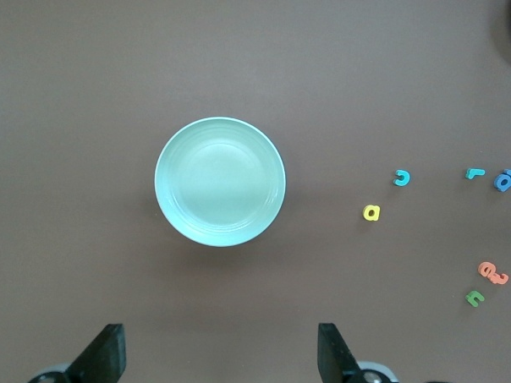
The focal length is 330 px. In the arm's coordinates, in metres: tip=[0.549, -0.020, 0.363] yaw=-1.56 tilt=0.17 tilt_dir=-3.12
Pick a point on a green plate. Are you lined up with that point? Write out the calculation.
Green plate: at (220, 172)
Where the gripper would land: (235, 188)
Error right in the picture ≈ -0.023 m
Error up in the picture ≈ 0.024 m
Picture right, in the arm's axes = (cos(yaw), sin(yaw)) = (cos(-1.56), sin(-1.56)) = (0.011, -1.000)
Picture up, in the arm's axes = (-sin(yaw), cos(yaw)) = (1.000, 0.011)
Move = error right × picture right + error up × picture up = -0.023 × (0.011, -1.000) + 0.024 × (1.000, 0.011) = (0.024, 0.023) m
Target = tip + move = (0.549, -0.020) + (0.024, 0.023) = (0.573, 0.003) m
Length of the move = √(0.024² + 0.023²) = 0.033 m
Lined up (within 0.02 m)? 0.033 ≥ 0.02, so no
